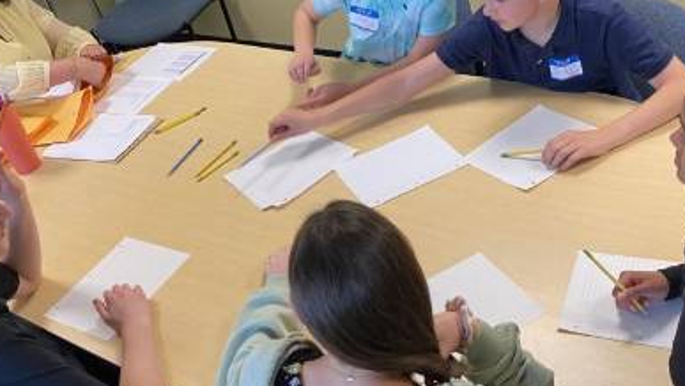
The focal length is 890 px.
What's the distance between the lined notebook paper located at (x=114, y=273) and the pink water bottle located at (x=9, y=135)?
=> Approx. 0.52 metres
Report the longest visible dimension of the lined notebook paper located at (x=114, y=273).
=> Approx. 0.27 metres
